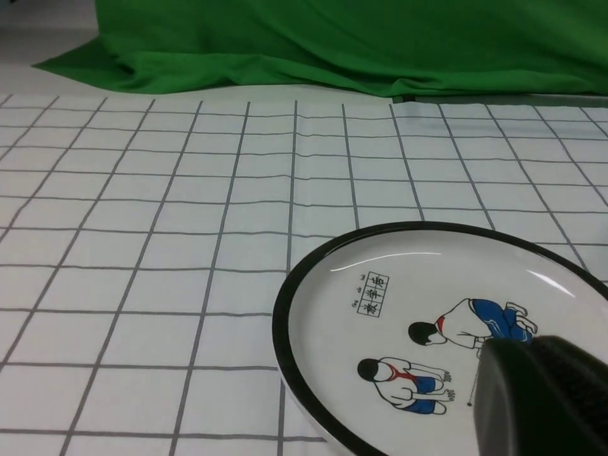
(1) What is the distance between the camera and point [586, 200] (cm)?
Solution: 43.9 cm
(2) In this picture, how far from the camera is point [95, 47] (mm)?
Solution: 669 mm
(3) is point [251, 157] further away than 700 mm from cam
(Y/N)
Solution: N
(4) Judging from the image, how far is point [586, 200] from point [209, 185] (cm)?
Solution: 28.9 cm
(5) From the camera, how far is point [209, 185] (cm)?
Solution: 44.4 cm
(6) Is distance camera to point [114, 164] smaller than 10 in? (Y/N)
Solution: N
